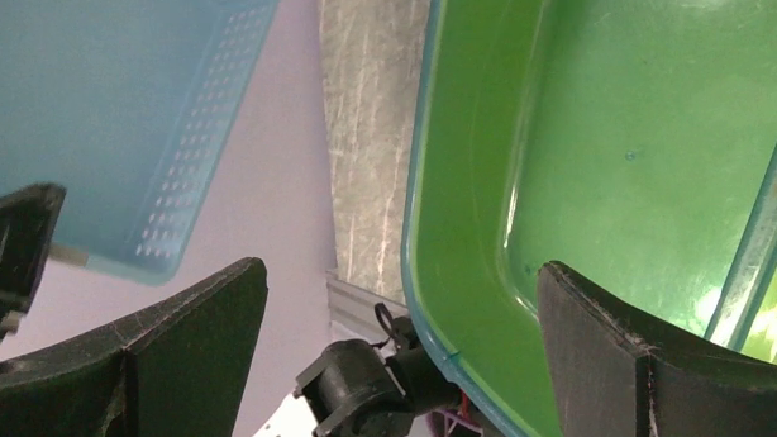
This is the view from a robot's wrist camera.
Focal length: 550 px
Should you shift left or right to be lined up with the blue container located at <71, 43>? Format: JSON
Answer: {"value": "left"}
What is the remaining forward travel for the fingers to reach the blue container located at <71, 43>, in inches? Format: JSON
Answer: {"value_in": 10.5}
